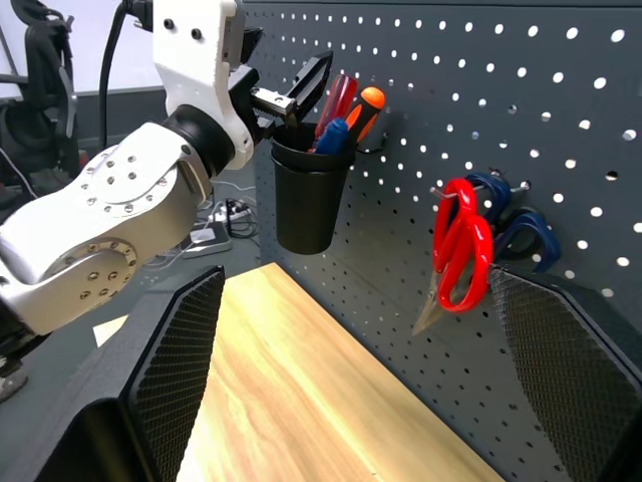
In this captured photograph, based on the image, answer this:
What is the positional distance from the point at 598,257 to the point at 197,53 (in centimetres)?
26.7

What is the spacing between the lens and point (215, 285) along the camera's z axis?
98mm

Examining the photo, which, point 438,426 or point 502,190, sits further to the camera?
point 438,426

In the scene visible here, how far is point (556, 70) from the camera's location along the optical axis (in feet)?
0.757

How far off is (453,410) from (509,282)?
0.366 metres

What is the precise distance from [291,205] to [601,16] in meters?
0.248

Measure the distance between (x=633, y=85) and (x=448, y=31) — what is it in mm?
129

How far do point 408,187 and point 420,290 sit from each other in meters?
0.107

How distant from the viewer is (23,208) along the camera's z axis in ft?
0.695

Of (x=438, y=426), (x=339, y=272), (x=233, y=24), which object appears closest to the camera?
(x=233, y=24)

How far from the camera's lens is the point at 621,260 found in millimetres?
230

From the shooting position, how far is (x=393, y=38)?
331mm

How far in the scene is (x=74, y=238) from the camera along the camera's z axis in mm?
205

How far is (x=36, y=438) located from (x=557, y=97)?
28.1 centimetres

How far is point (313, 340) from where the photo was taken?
1.756ft

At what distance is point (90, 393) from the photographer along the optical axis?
0.058m

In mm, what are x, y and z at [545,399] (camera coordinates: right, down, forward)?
(48, 33, 82)

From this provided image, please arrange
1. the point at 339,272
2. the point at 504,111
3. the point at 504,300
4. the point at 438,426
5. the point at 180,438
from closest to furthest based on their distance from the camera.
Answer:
the point at 180,438
the point at 504,300
the point at 504,111
the point at 438,426
the point at 339,272

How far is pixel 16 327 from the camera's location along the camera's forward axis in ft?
0.678

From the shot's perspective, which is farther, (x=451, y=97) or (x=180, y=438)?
(x=451, y=97)

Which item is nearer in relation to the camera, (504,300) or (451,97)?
(504,300)

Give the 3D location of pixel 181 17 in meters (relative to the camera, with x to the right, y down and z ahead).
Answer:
(-0.073, -0.123, 0.213)

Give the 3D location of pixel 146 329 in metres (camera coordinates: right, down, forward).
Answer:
(-0.029, 0.015, 0.069)
